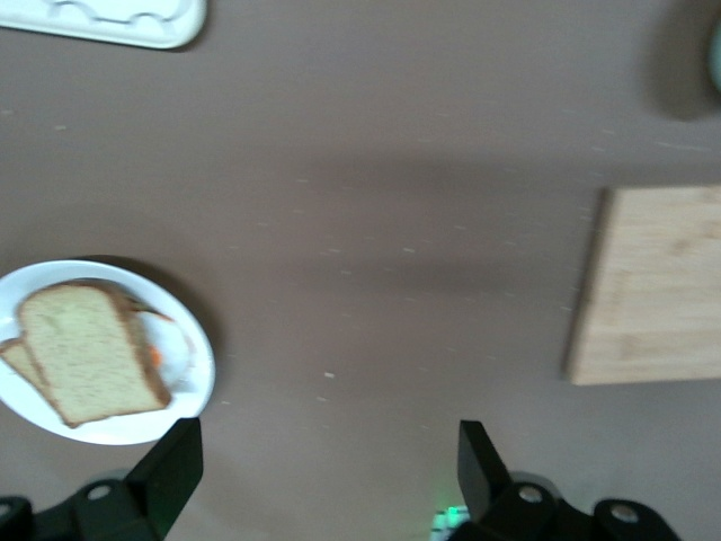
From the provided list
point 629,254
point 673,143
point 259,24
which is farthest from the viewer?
point 629,254

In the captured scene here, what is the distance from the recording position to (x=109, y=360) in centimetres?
41.4

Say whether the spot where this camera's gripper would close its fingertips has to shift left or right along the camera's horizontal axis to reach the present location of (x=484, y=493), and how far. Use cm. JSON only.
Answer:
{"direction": "right", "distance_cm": 4.3}

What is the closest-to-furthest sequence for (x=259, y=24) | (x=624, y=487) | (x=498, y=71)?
(x=259, y=24) < (x=498, y=71) < (x=624, y=487)

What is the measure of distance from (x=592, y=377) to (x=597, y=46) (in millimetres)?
352

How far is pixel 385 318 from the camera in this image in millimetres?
475

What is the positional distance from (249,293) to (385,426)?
9.50 inches

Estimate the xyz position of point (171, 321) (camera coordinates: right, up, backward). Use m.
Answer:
(-0.188, -0.049, -0.426)

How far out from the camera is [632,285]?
18.17 inches

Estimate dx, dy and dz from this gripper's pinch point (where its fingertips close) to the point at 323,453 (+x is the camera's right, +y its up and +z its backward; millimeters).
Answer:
(-40, -172, -391)

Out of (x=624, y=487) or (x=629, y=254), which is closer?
(x=629, y=254)

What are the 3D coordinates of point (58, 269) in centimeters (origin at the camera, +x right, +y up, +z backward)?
(-27.9, 0.2, -39.5)

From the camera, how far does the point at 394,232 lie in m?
0.433

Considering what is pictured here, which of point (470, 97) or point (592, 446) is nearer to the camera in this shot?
point (470, 97)

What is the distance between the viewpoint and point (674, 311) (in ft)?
1.573

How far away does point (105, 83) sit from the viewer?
14.18 inches

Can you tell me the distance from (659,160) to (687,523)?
1.934ft

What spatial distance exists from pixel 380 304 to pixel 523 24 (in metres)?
0.289

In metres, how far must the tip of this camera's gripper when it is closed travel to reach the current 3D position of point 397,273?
0.298

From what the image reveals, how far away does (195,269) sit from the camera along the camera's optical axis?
43.7 centimetres

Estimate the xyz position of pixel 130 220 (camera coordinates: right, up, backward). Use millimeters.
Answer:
(-221, 49, -411)

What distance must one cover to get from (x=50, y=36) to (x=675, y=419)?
795mm

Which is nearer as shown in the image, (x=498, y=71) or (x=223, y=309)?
(x=498, y=71)

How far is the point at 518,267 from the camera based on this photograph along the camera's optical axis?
0.459 metres

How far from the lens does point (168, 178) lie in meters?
0.397

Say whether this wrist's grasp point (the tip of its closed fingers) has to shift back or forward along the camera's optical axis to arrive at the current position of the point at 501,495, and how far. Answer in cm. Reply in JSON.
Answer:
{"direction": "back", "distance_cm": 5.6}
